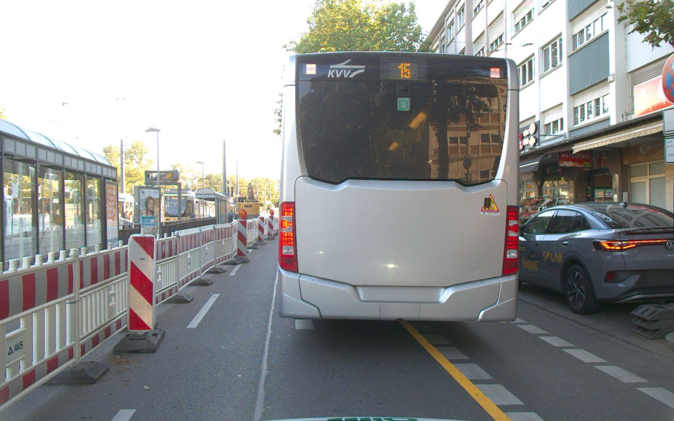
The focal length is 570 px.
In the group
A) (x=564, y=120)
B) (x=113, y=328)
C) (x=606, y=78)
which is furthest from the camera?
(x=564, y=120)

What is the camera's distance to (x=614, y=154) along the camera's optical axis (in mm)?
19374

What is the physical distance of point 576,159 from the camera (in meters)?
20.0

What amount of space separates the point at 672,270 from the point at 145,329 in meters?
6.87

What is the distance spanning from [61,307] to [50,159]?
7.60 m

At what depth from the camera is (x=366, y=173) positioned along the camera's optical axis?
5676 mm

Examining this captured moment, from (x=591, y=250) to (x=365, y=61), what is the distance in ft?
15.2

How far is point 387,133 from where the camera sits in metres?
5.70

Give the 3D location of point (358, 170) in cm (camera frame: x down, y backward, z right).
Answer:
(-35, -571, 16)

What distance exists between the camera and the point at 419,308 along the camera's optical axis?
18.8 ft

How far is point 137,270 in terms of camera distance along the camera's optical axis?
6.32 m

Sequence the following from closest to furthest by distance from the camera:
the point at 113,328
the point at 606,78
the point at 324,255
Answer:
the point at 324,255 → the point at 113,328 → the point at 606,78

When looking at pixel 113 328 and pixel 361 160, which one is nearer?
pixel 361 160

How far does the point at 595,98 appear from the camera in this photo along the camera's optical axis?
20.6 metres

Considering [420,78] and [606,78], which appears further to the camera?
[606,78]

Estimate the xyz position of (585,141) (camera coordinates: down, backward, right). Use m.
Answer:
(-1.89, -17.18, 7.35)

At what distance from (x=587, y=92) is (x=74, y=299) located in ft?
67.4

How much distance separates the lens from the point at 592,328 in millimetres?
7570

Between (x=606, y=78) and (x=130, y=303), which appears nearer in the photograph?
(x=130, y=303)

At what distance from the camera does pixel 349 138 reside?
5.71 meters

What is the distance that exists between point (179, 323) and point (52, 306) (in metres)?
2.81

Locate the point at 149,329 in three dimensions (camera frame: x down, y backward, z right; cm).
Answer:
(131, -638, -217)

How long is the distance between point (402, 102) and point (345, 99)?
0.59 metres
